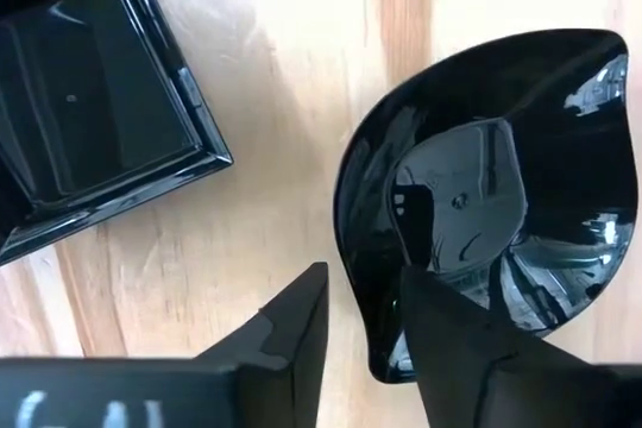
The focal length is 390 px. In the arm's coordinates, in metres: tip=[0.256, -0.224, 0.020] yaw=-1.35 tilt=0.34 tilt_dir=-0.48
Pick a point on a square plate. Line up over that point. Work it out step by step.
Square plate: pixel (87, 134)
Going straight down, the gripper lands at: (365, 278)
Gap right in the image ≈ -0.076 m
Gap up in the image ≈ 0.042 m
Image right, in the arm's axes = (cos(yaw), sin(yaw)) = (cos(-1.35), sin(-1.35)) = (0.219, -0.976)
Image up, in the arm's axes = (-sin(yaw), cos(yaw)) = (0.976, 0.219)
Move = gap right × image right + gap up × image up = -0.076 × (0.219, -0.976) + 0.042 × (0.976, 0.219) = (0.024, 0.083) m
Goal = tip + move = (0.256, -0.224) + (0.024, 0.083) = (0.280, -0.141) m
Length of the move = √(0.024² + 0.083²) = 0.086 m
Lined up before moving (within 0.02 m)? 0.086 ≥ 0.02, so no
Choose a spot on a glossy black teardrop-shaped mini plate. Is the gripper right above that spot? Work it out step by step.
Glossy black teardrop-shaped mini plate: pixel (485, 196)
Going straight down, the gripper lands at: (365, 278)
Gap right in the image ≈ 0.037 m
Gap up in the image ≈ 0.024 m
Image right, in the arm's axes = (cos(yaw), sin(yaw)) = (cos(-1.35), sin(-1.35)) = (0.219, -0.976)
Image up, in the arm's axes = (-sin(yaw), cos(yaw)) = (0.976, 0.219)
Move = gap right × image right + gap up × image up = 0.037 × (0.219, -0.976) + 0.024 × (0.976, 0.219) = (0.032, -0.031) m
Goal = tip + move = (0.256, -0.224) + (0.032, -0.031) = (0.288, -0.255) m
Length of the move = √(0.032² + (-0.031)²) = 0.045 m
Lined up (within 0.02 m)? 0.045 ≥ 0.02, so no
